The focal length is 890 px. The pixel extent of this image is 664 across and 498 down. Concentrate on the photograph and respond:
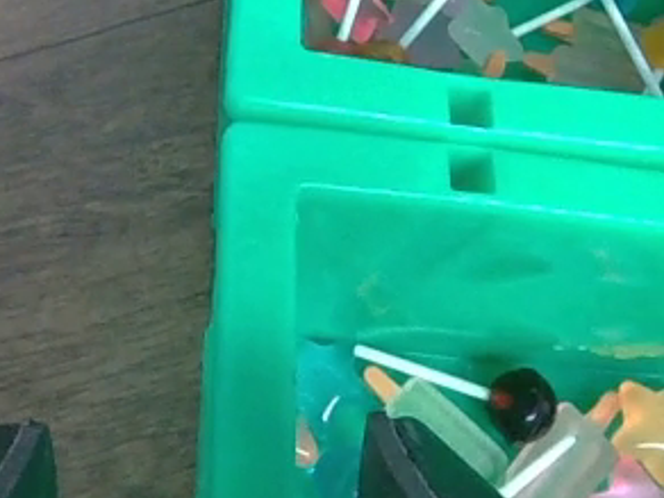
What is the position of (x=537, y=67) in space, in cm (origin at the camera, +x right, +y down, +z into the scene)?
(5.1, -4.6, 22.8)

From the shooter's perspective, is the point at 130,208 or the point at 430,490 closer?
the point at 430,490

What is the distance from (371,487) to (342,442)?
0.295ft

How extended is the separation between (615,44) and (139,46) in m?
0.12

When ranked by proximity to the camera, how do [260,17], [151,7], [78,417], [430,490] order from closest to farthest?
[430,490]
[260,17]
[78,417]
[151,7]

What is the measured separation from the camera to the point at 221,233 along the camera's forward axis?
115 mm

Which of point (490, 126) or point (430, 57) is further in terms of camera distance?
point (430, 57)

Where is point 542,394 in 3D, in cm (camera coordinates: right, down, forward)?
(4.1, 2.9, 19.1)

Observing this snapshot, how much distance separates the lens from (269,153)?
0.12 m

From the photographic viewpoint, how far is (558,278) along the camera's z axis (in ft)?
0.50

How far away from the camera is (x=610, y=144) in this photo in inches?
5.26

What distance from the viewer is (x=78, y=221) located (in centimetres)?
19.0

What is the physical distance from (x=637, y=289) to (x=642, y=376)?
2.24 inches

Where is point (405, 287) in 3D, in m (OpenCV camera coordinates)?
(0.012, 0.006, 0.159)

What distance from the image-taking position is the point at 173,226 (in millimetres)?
196

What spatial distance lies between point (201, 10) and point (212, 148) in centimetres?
3.9

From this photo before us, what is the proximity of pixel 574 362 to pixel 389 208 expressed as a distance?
0.298ft

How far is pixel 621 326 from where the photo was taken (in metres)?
0.18

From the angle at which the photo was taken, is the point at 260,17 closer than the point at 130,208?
Yes

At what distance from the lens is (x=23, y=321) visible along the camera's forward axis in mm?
180

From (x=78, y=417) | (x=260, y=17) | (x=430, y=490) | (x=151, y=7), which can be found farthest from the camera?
(x=151, y=7)

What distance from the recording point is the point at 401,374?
194mm

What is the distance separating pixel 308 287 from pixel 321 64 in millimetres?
47
